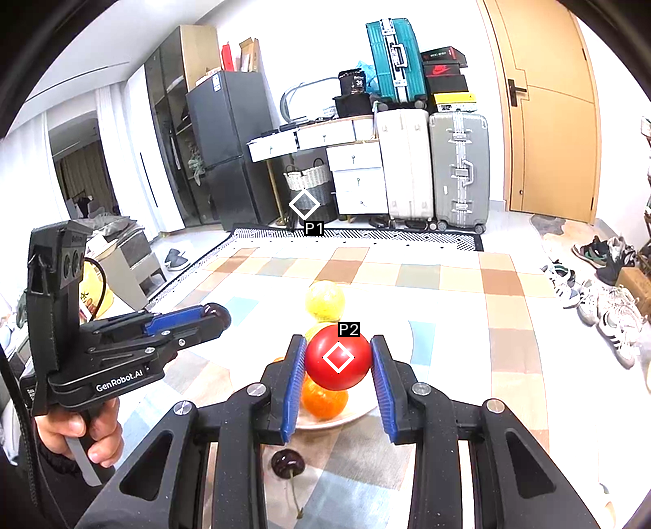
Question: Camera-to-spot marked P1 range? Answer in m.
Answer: approximately 2.03 meters

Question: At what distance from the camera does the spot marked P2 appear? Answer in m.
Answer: approximately 0.11 meters

